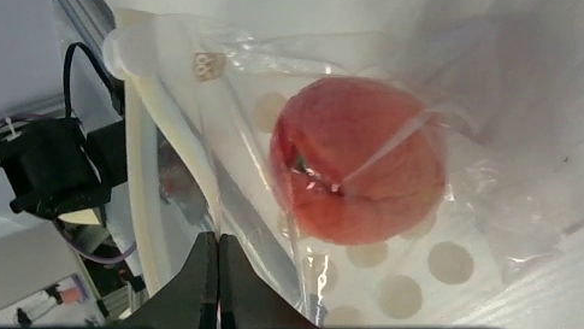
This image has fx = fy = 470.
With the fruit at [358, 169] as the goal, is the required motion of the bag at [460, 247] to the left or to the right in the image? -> left
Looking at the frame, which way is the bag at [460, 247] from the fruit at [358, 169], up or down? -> down
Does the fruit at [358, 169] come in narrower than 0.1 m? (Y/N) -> Y
